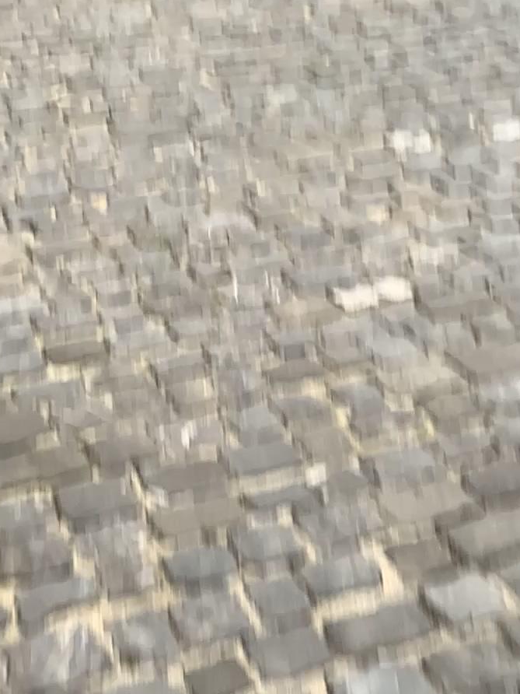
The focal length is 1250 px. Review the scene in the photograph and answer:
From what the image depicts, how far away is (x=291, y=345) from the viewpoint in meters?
2.83

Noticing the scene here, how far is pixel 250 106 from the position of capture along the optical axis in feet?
14.4

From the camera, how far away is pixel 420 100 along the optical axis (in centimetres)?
449

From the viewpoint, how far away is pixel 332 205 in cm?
358

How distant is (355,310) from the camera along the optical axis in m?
3.00

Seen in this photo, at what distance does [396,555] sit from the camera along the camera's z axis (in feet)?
7.10

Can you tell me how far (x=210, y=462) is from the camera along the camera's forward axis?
2395 mm

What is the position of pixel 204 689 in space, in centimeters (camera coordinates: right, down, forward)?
(-8, 51, 187)

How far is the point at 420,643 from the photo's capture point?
1.97 meters

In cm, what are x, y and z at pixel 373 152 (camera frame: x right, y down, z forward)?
(36, -61, 398)

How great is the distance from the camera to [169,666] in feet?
6.26
